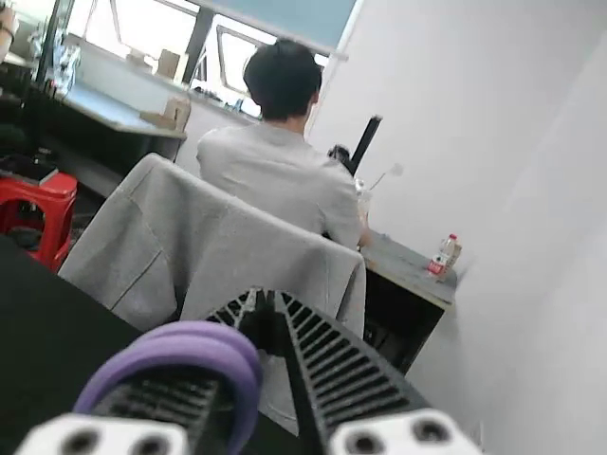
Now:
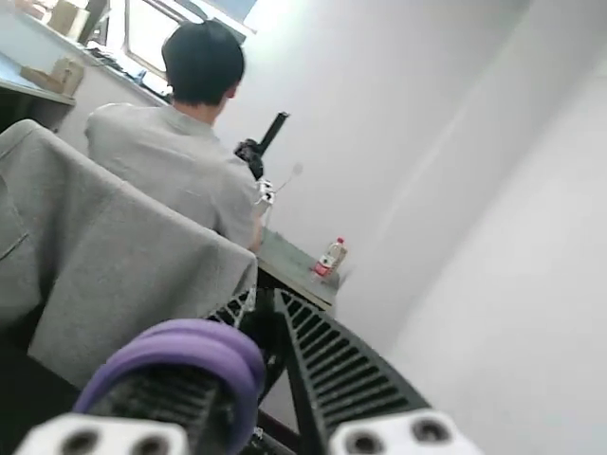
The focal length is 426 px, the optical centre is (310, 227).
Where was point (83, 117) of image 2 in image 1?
[194, 145]
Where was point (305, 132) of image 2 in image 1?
[397, 131]
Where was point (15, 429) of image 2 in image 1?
hidden
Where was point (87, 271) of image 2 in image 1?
[212, 279]
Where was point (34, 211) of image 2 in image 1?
[165, 231]
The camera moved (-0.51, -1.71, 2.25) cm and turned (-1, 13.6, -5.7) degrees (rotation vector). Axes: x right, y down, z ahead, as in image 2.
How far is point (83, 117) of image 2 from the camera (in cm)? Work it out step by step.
Match in image 1: (194, 145)
Lens distortion: small
Corrected for the turn = (194, 145) rotated by (1, -13.6, 5.7) degrees = (85, 111)
Disparity in y = 111 - 117 = -6 px, too small to triangulate
Estimated depth ≈ 241.4 cm
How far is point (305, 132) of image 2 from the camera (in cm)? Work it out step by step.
Match in image 1: (397, 131)
Lens distortion: small
Corrected for the turn = (397, 131) rotated by (1, -13.6, 5.7) degrees = (304, 129)
Disparity in y = 129 - 132 = -3 px, too small to triangulate
Estimated depth ≈ 218.1 cm
